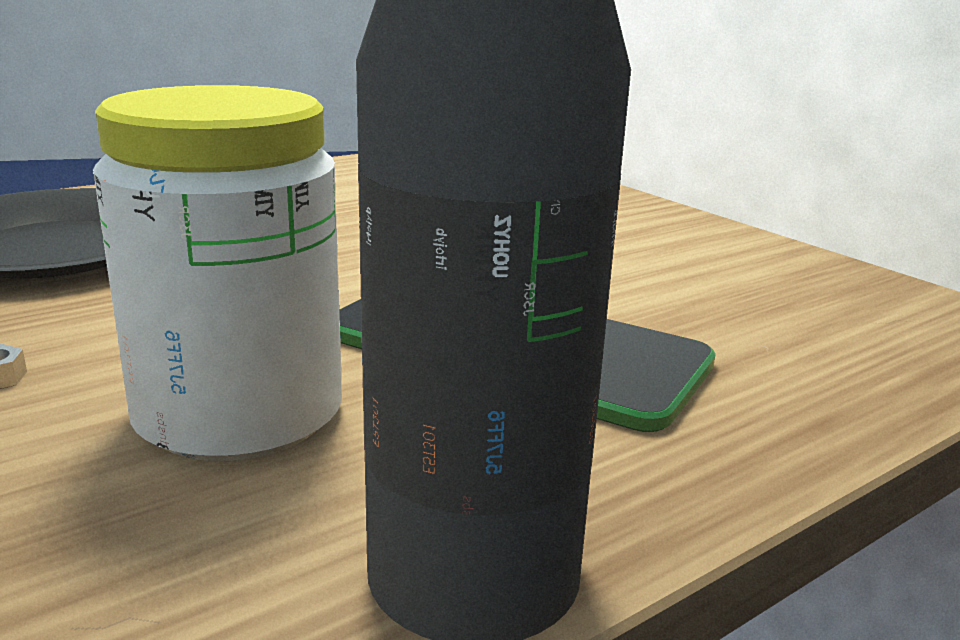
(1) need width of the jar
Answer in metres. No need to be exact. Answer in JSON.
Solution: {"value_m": 0.07}
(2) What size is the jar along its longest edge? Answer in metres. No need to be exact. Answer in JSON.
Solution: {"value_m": 0.13}
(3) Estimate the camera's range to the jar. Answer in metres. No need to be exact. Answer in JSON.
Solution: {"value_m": 0.26}
